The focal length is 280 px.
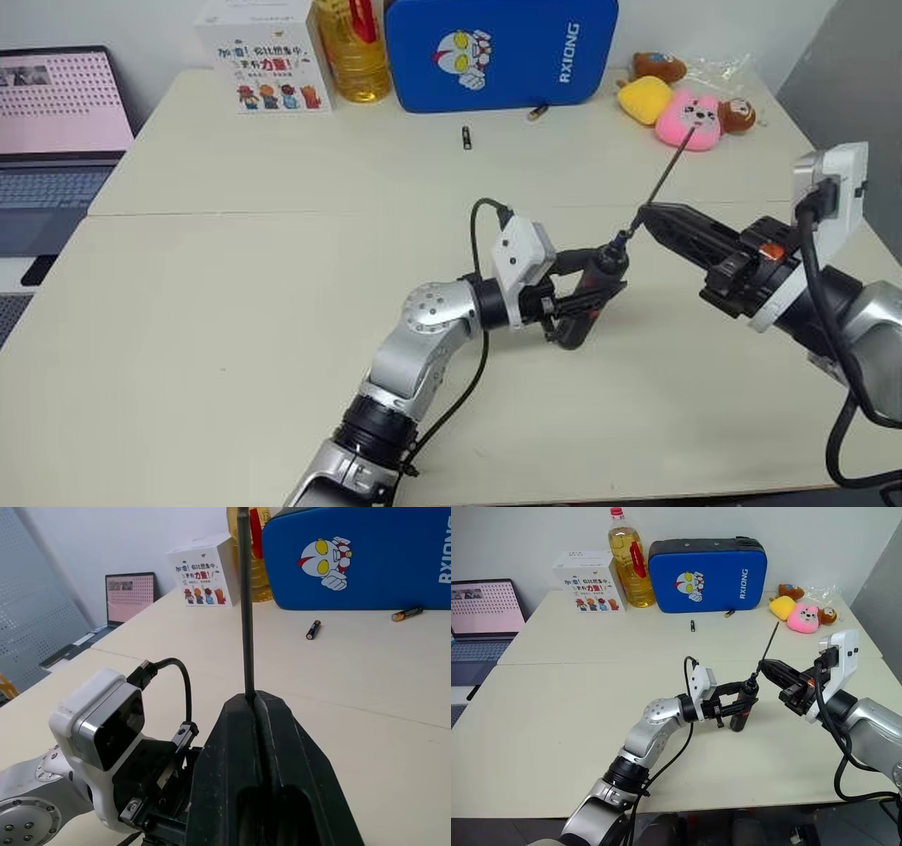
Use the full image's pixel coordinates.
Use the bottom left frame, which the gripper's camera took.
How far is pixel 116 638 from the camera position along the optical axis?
0.732 metres

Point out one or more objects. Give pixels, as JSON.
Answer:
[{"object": "thin rod", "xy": [245, 598]}]

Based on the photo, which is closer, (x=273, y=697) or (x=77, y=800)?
(x=273, y=697)

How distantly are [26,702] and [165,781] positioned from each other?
0.564 meters

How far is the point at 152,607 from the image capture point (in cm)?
84.6

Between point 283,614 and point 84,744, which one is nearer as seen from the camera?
point 84,744

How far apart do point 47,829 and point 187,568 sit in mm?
629

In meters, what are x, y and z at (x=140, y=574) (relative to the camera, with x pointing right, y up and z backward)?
(-0.304, 0.372, -1.019)

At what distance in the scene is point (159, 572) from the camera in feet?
3.188

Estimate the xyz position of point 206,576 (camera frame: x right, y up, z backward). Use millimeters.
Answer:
(-42, 244, -684)

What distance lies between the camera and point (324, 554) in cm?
49.2

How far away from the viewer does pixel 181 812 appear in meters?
0.183

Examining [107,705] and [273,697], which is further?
[107,705]

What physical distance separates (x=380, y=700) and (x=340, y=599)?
9.87 inches

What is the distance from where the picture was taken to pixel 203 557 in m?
0.659

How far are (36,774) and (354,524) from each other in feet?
1.747

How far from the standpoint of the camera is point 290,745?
0.066 metres

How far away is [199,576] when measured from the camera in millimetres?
697
